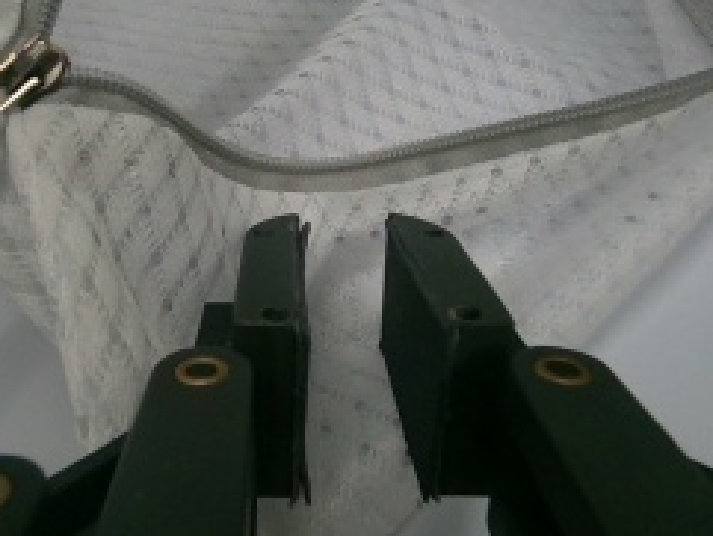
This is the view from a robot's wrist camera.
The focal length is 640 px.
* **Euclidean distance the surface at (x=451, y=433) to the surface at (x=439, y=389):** 0.6 centimeters
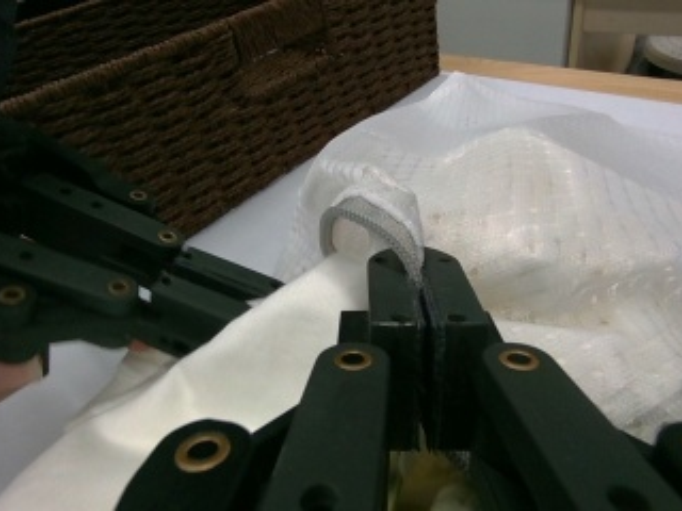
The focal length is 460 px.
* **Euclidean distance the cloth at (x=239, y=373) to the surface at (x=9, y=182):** 8.7 centimeters
